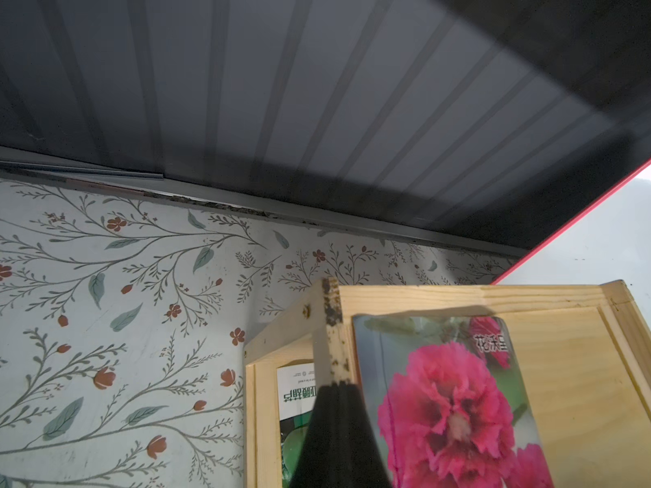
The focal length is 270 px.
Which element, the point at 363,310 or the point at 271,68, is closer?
the point at 363,310

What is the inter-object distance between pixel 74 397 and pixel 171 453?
0.093 meters

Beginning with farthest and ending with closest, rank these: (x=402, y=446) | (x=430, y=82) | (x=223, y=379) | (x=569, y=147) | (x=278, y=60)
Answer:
(x=569, y=147) > (x=223, y=379) > (x=430, y=82) > (x=278, y=60) > (x=402, y=446)

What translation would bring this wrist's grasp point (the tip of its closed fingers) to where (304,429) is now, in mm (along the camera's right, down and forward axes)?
(-24, 123, 181)

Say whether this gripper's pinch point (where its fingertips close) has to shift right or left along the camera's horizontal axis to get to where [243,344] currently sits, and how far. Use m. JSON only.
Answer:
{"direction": "left", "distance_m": 0.094}

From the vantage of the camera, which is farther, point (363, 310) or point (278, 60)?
point (278, 60)

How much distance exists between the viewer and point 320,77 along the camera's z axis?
0.260m

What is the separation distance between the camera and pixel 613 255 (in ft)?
1.142

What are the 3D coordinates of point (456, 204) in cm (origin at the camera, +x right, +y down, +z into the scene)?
(22.6, -6.4, 46.5)

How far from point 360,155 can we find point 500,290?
0.230 meters

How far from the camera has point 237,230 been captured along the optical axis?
0.356 metres

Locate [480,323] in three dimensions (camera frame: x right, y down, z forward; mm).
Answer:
(95, 46, 165)

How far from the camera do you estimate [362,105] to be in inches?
11.41

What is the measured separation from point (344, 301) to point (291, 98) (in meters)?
0.222

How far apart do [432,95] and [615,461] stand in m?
0.309

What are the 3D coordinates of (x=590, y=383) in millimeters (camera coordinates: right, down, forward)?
(195, 96, 194)

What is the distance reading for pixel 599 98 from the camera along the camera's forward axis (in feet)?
0.952

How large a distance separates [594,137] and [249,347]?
479mm

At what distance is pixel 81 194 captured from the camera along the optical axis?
0.302 m

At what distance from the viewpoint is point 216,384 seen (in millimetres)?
284

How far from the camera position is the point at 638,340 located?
227mm

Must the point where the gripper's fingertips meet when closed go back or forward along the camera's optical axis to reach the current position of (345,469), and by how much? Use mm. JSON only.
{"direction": "back", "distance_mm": 35}

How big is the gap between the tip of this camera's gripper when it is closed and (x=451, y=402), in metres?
0.074

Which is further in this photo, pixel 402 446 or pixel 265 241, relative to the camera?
pixel 265 241

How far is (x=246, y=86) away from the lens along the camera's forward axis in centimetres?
26.4

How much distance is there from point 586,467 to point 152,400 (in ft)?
1.099

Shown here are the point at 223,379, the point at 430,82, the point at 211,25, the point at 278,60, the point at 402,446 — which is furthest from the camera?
the point at 223,379
